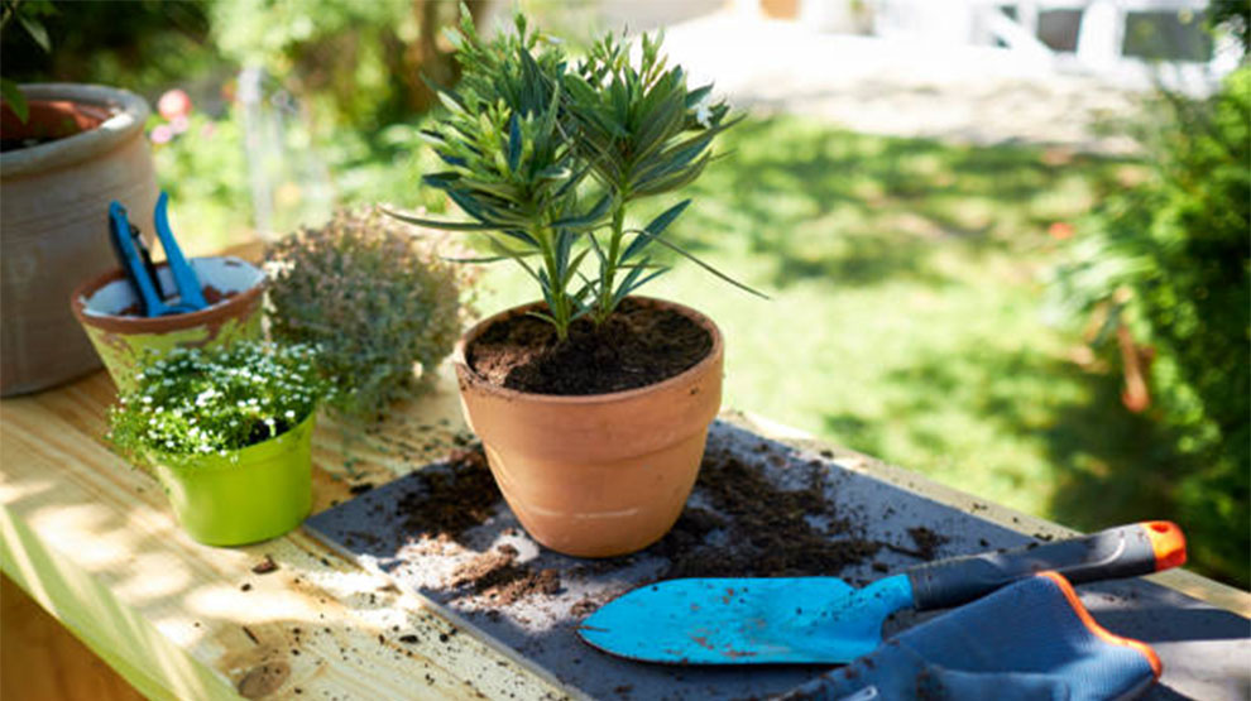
true width of the dry plant sprig at (367, 303): 16 centimetres
true width of the large terracotta pot at (595, 451): 17 centimetres
the green plastic pot at (244, 490) real-world length: 10 centimetres
more remote of the dry plant sprig at (367, 303) and the large terracotta pot at (595, 451): the dry plant sprig
